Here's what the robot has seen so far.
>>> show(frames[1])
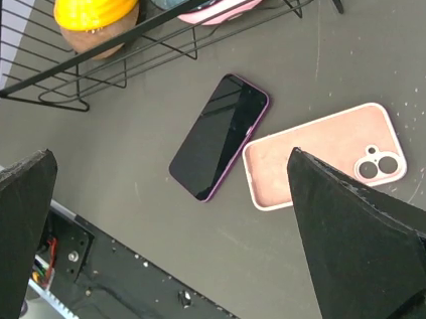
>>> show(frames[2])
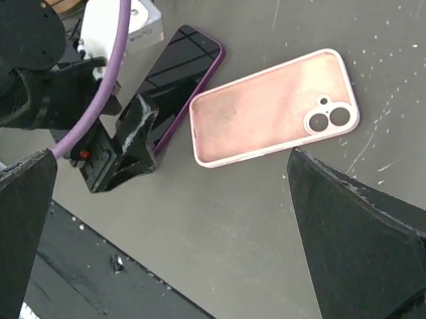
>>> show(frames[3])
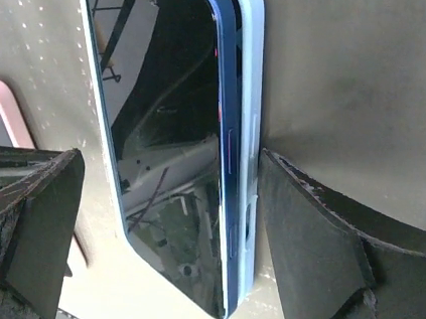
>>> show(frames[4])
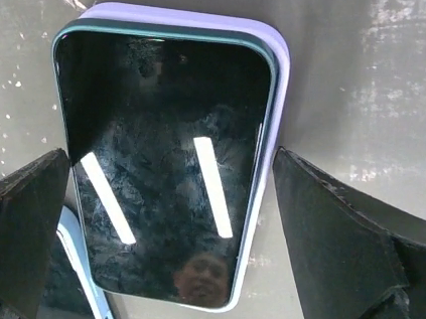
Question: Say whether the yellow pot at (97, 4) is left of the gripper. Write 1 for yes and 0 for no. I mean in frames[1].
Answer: 1

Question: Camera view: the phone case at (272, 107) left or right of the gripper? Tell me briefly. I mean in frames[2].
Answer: Hmm, right.

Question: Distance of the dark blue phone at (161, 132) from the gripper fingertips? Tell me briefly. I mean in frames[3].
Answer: That's about 11 mm.

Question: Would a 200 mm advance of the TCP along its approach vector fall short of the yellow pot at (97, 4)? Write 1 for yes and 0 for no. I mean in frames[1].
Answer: 1

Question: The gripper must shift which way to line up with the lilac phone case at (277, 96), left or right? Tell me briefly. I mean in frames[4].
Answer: I'm going with right.

